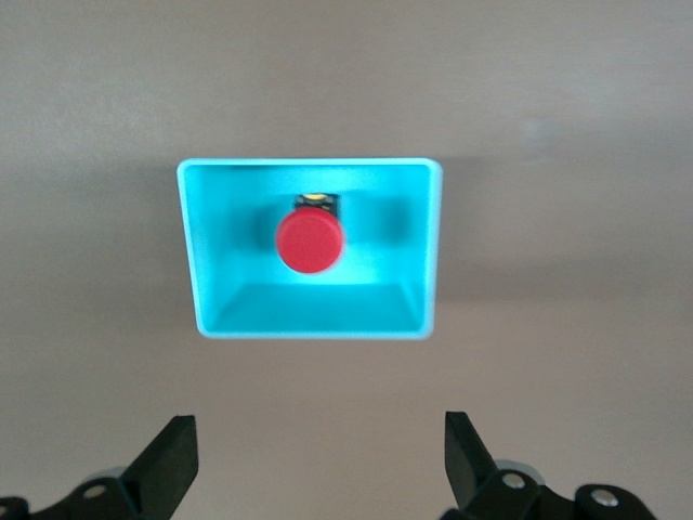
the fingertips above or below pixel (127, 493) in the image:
above
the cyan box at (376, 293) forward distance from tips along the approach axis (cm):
15
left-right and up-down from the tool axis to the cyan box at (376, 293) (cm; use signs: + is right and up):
(3, 3)
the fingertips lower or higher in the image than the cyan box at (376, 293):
lower
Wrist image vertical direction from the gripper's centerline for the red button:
up
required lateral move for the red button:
left
